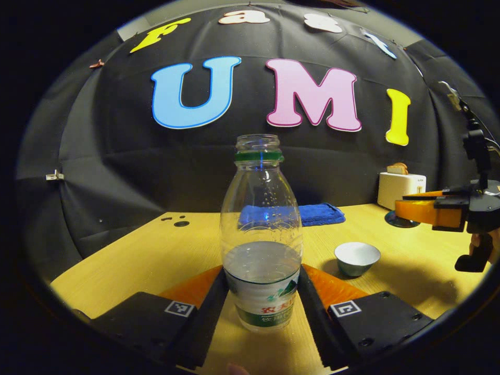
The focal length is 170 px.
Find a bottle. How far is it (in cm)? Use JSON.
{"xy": [260, 217], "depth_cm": 10.2}
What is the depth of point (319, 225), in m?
0.479
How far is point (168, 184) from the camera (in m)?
0.550
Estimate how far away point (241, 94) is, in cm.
45.2
